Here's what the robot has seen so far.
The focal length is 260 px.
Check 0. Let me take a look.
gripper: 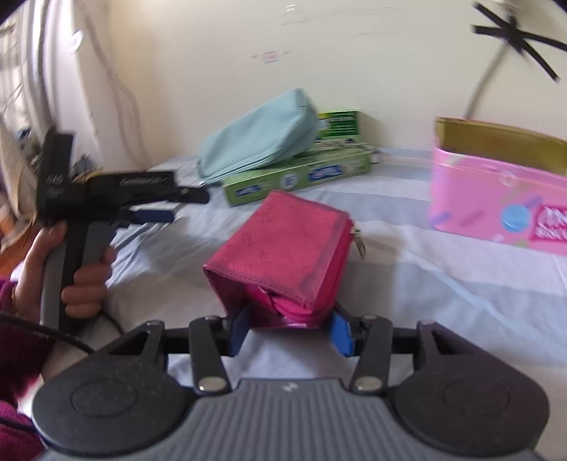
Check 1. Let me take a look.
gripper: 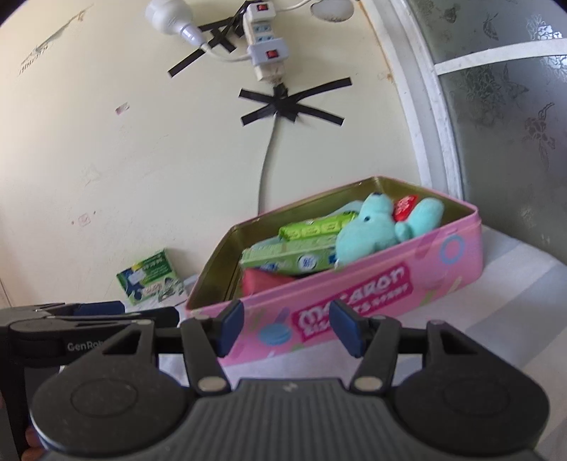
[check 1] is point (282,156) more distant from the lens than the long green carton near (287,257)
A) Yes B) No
A
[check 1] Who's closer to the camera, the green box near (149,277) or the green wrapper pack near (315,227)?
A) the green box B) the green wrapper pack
B
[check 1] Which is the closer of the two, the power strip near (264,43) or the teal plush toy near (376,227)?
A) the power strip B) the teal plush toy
B
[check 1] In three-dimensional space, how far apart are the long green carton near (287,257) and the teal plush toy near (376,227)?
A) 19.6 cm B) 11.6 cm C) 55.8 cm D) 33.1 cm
B
